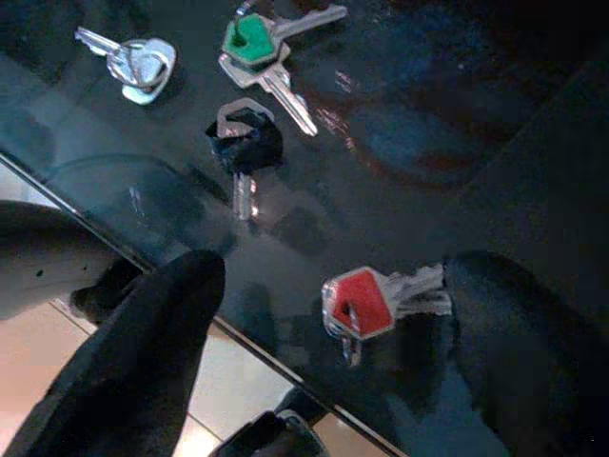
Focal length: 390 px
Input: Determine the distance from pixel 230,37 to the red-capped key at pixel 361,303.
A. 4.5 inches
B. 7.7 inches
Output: A.
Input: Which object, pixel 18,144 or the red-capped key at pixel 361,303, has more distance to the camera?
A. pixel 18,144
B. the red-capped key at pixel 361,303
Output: A.
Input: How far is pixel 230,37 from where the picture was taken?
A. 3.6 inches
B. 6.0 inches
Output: B.
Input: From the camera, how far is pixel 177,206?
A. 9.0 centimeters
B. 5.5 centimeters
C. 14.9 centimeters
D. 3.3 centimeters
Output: C.
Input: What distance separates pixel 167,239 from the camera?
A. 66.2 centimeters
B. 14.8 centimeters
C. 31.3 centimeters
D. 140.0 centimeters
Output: B.
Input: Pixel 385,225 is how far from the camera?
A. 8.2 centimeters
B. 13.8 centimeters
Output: B.
